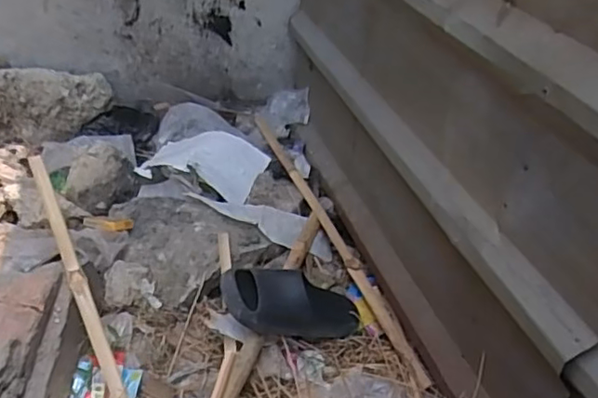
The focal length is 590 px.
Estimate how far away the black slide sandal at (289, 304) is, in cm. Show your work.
Endpoints: (222, 300), (356, 308)
True size ≈ 24.5 cm
Size in the image = √((356 − 222)² + (308 − 300)²) = 134 px
Depth = focal length × true size / size in the image = 590 × 24.5 / 134 = 107.9 cm
